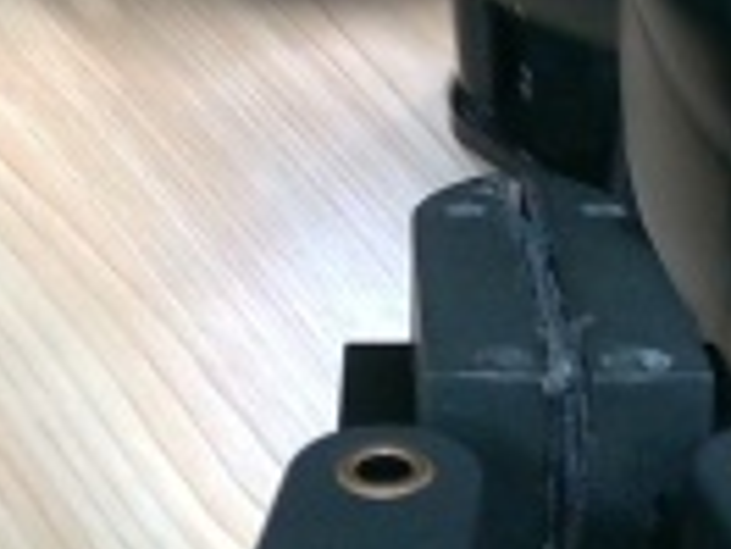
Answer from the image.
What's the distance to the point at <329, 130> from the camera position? The depth at the point at <329, 130> is 326 millimetres.
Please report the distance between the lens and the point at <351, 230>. From the lens, the point at <351, 230> is about 308 millimetres away.
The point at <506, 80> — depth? The point at <506, 80> is at a depth of 298 millimetres.
